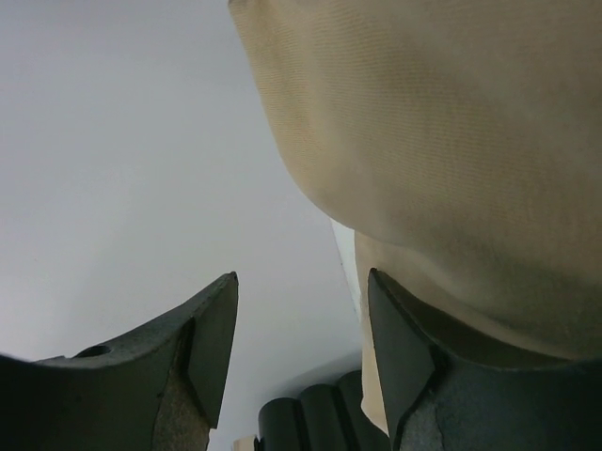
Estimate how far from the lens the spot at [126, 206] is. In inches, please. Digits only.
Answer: 15.9
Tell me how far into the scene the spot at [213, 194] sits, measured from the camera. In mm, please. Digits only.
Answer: 424
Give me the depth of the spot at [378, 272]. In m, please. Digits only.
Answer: 0.138
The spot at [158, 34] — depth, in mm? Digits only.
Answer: 354
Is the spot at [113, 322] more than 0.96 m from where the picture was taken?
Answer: Nope.
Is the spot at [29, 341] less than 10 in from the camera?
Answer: Nope.
